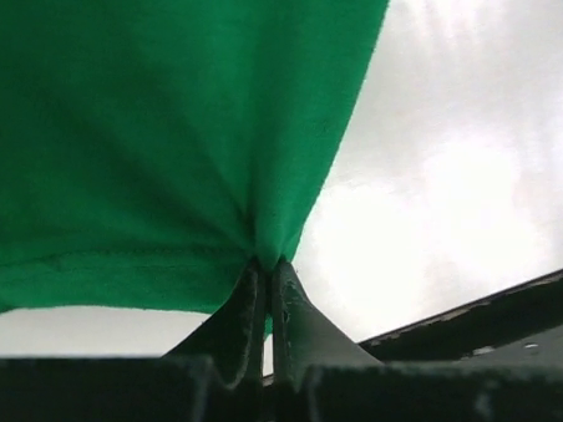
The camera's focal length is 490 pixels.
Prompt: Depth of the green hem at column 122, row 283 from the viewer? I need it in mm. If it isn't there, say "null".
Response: About 151 mm

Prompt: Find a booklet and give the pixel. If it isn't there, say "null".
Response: null

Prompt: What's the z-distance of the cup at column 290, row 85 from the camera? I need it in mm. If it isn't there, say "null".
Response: null

